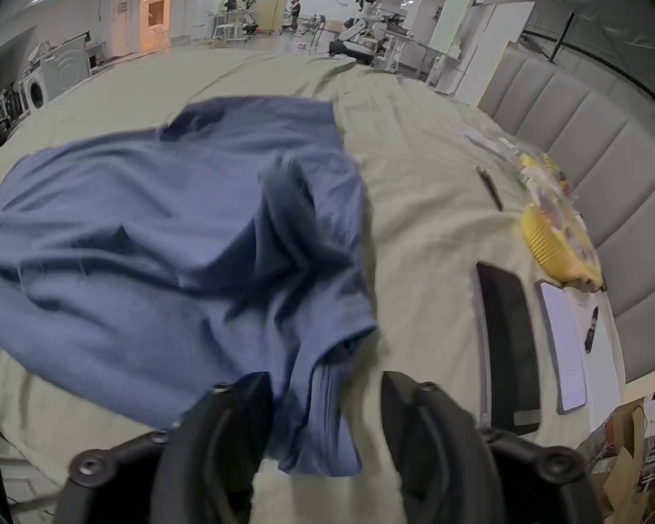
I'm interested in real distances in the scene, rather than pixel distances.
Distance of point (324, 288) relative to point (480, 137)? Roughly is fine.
roughly 53 centimetres
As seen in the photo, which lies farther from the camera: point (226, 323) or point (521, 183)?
point (521, 183)
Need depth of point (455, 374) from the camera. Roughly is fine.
roughly 15 centimetres
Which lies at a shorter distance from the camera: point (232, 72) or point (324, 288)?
point (324, 288)
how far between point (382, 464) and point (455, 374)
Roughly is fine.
roughly 8 centimetres
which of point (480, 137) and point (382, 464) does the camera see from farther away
point (480, 137)
